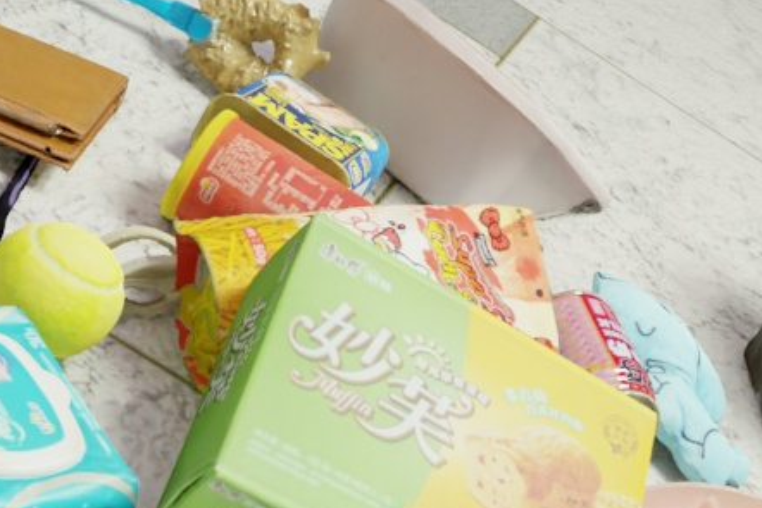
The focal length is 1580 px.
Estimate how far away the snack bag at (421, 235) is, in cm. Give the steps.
Edges: (177, 308), (545, 266)
Real span ≈ 19.7 cm
Span in the image = √((545 - 177)² + (308 - 266)²) = 370 px
Depth = focal length · real span / span in the image = 1580 · 19.7 / 370 = 84.1 cm
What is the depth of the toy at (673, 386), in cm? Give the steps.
Edges: (634, 284), (720, 485)
Real span ≈ 14.2 cm
Span in the image = √((720 - 634)² + (485 - 284)²) = 219 px
Depth = focal length · real span / span in the image = 1580 · 14.2 / 219 = 102.4 cm
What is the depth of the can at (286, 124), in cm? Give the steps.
Edges: (211, 99), (387, 162)
Real span ≈ 11.7 cm
Span in the image = √((387 - 211)² + (162 - 99)²) = 187 px
Depth = focal length · real span / span in the image = 1580 · 11.7 / 187 = 98.9 cm
